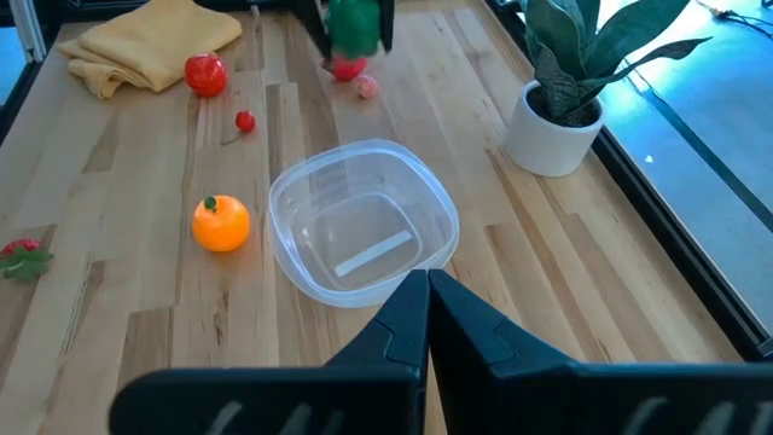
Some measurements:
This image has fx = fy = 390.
Q1. Would shifting the gripper to the left, as the camera sees it, shrink its sideways misalignment with the orange seen at (221, 215)?
A1. yes

Q2. Hooking the orange seen at (221, 215) and towing it leftward across the picture would take it which way, away from the centre or toward the centre?
A2. away from the centre

